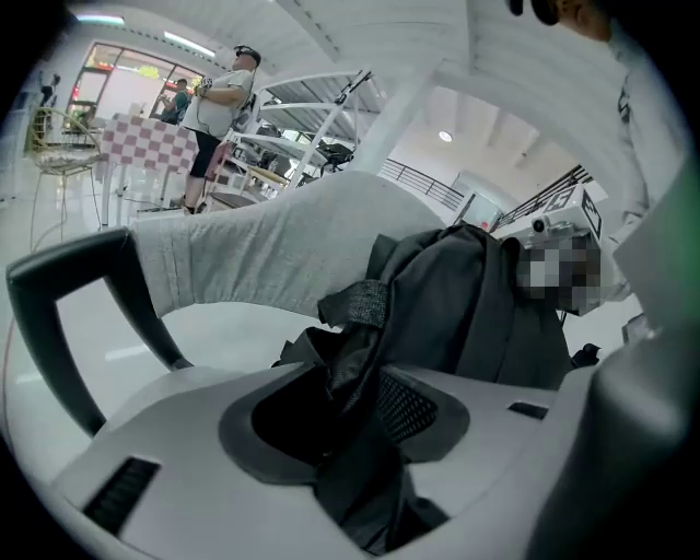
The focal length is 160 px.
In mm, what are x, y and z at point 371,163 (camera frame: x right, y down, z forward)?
(222, -1073, 1303)

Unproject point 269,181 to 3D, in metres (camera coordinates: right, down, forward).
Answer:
(-0.604, -0.788, 1.107)

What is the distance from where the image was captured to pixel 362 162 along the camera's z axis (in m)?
1.298

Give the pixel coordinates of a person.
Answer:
(219,120)

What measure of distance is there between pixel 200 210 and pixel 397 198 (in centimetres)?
186.2

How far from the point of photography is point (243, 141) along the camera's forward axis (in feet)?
5.392

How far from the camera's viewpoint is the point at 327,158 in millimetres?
1214

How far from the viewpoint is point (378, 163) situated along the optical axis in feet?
4.455

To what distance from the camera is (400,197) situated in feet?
0.846

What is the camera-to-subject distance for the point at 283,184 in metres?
1.088

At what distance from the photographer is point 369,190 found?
0.800ft

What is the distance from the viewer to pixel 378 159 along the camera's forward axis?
52.02 inches
